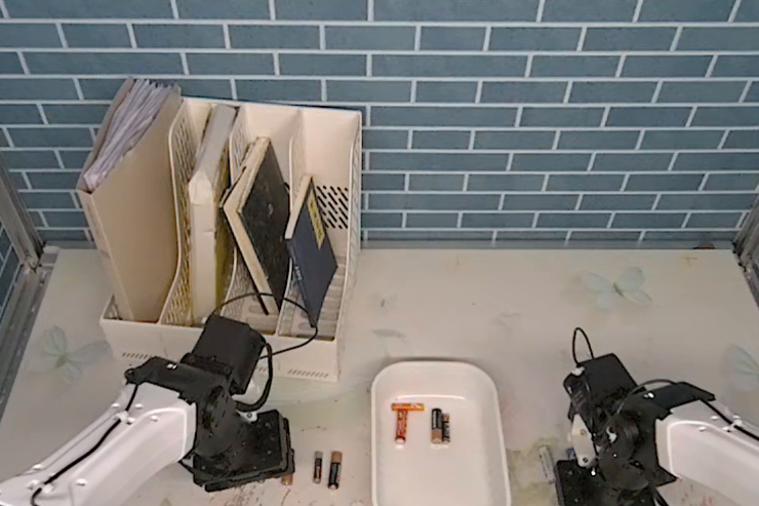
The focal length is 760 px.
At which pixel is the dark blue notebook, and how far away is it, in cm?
(308, 255), 103.5 cm
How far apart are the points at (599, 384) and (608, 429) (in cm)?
7.0
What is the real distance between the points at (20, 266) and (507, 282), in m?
0.81
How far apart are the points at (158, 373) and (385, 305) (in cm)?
54.8
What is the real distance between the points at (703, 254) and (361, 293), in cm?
57.8
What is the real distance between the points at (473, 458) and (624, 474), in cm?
26.9
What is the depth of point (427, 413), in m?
1.03
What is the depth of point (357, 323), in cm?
113.9
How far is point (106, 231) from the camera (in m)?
0.90
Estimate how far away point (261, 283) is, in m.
1.08
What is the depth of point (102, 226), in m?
0.89
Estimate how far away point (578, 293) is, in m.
1.19
